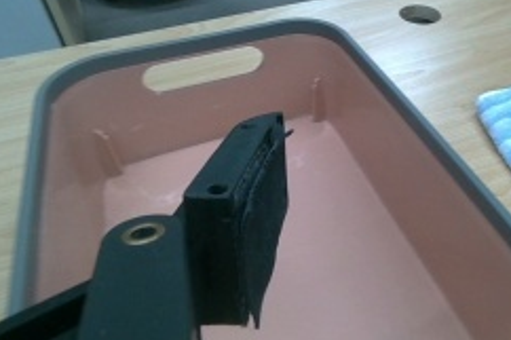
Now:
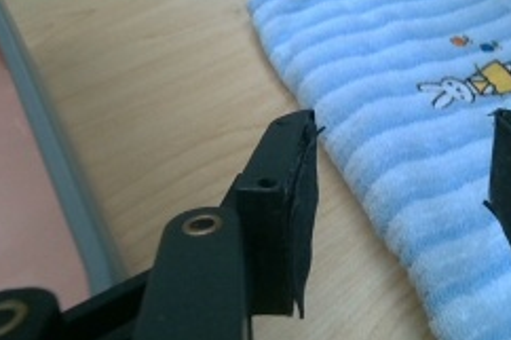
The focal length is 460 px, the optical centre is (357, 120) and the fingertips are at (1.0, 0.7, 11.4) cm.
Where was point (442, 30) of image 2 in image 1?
out of view
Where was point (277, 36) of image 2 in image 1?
[505, 132]
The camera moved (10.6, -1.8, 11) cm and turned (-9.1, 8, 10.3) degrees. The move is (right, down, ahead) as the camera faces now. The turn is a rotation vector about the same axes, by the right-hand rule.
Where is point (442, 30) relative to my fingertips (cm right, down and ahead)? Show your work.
Match in image 1: out of view, so can't triangulate
Depth by eye ≈ 26.5 cm
Right of the camera = (x - centre x) × depth / focal length = (442 - 357) × 26.5 / 460 = 4.9 cm
Down from the camera = (y - centre y) × depth / focal length = (30 - 120) × 26.5 / 460 = -5.2 cm
Offset = (right, down, depth) - fingertips = (4.9, -5.2, 26.5) - (1.0, 0.7, 11.4) = (3.9, -5.9, 15.1) cm
Would the fingertips close on that exact spot? no
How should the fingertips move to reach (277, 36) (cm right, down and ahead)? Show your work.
Match in image 1: (505, 132)
Lens distortion: small
With the camera's turn undone = (505, 132) rotated by (9.1, -8, -10.3) degrees = (432, 39)
Parallax in x = 432 - 277 = 155 px
Pixels from centre = 432 - 357 = 75 px
Depth = (focal length × move right - pixels from centre × move ahead) / parallax = (460 × 10.6 - 75 × 11) / 155 = (4876 - 825) / 155 = 4051 / 155 = 26.1 cm
Right of the camera = (x - centre x) × depth / focal length = (277 - 357) × 26.1 / 460 = -4.5 cm
Down from the camera = (y - centre y) × depth / focal length = (36 - 120) × 26.1 / 460 = -4.8 cm
Offset = (right, down, depth) - fingertips = (-4.5, -4.8, 26.1) - (1.0, 0.7, 11.4) = (-5.5, -5.5, 14.7) cm
Would the fingertips close on that exact spot? no
